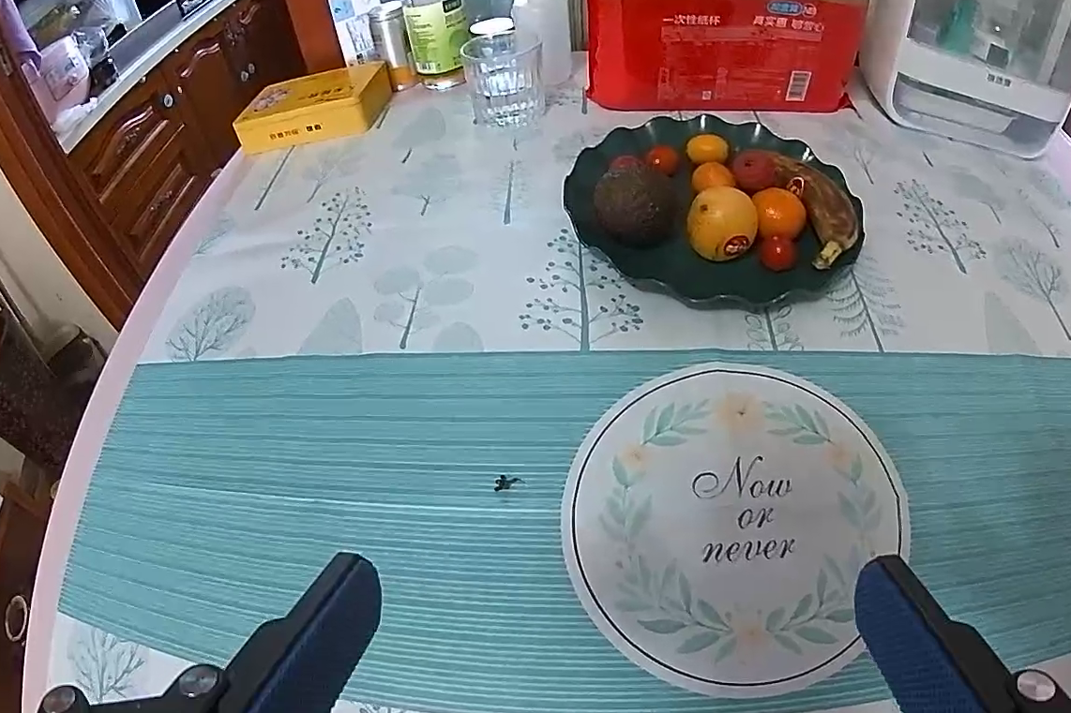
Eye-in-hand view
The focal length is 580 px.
- In the actual world, the dark avocado near [632, 200] is how far from the dark green wavy plate near [669, 268], in cm?
- Roughly 5.7 centimeters in a straight line.
- Can I get the width of the dark avocado, in cm?
- 5.9 centimeters wide.
- Work out how far the sticker near [726, 500] is from the camera's viewpoint. Give it in cm.
- That's 31.9 centimeters.
